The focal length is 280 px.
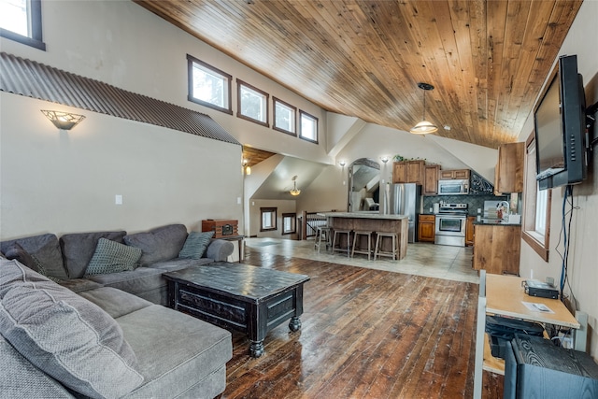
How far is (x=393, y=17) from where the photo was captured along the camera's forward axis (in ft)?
7.62

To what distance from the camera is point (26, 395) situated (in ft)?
2.89

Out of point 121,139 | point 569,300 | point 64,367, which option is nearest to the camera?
point 64,367

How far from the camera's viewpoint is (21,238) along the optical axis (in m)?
2.74

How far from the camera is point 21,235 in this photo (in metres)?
2.80

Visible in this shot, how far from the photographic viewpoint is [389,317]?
9.71ft

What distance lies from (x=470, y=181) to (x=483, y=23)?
6.39 metres

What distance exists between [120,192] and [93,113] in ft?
3.17

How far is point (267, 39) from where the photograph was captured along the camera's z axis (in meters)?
3.95

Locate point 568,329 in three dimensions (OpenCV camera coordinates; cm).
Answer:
(163, 79, 171)

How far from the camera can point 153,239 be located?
3631 mm

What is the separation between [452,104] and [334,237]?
11.7 feet

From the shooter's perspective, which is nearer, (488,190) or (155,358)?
(155,358)

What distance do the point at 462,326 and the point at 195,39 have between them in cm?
567

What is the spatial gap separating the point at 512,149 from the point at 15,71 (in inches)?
239

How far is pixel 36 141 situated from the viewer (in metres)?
2.91

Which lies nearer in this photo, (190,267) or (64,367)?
(64,367)

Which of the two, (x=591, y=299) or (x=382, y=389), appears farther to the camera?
(x=382, y=389)

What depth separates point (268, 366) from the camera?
2.06 meters

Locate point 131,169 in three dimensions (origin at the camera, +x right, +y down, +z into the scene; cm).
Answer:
(-220, -39, 370)

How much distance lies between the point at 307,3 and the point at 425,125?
106 inches

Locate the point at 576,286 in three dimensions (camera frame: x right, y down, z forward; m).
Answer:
(1.57, 0.49, 1.59)

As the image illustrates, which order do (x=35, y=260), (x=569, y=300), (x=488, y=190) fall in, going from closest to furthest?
1. (x=569, y=300)
2. (x=35, y=260)
3. (x=488, y=190)
